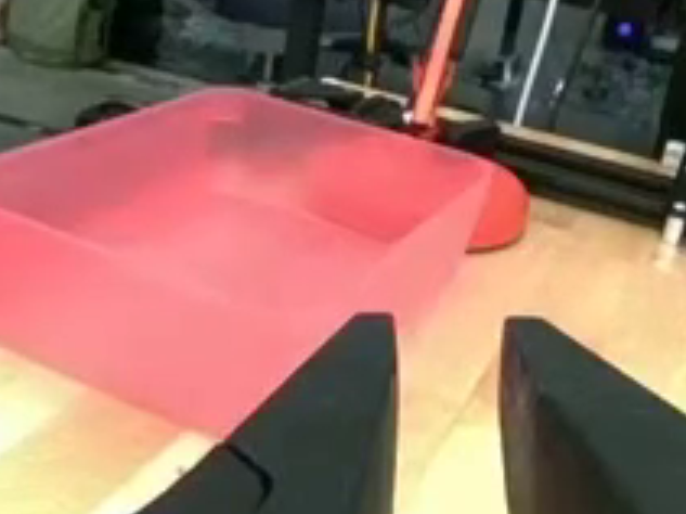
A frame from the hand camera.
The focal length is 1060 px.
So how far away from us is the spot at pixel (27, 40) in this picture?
~3825 mm
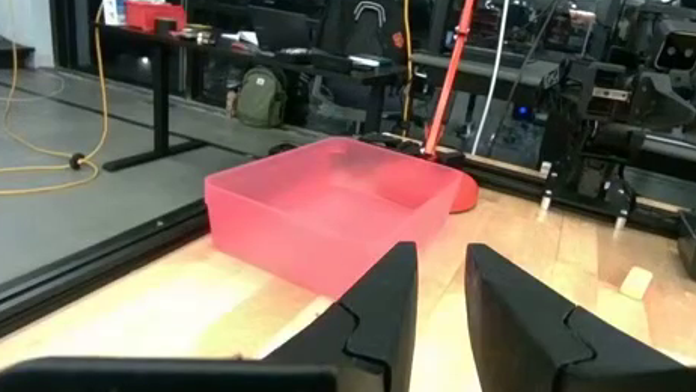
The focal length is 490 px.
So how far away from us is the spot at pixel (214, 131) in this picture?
~3845 mm
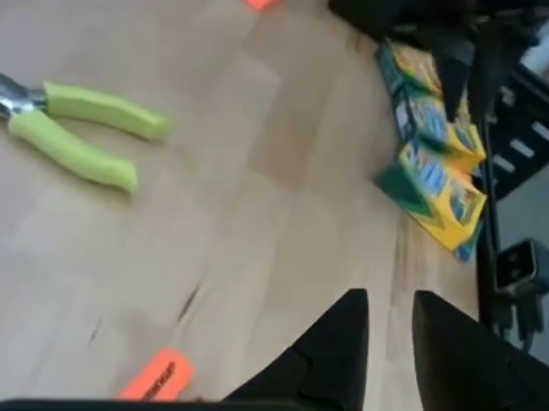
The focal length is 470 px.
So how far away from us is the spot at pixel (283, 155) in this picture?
~390 mm
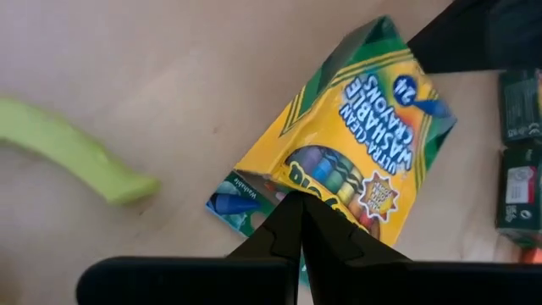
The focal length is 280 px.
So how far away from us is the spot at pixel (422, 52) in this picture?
~135 mm
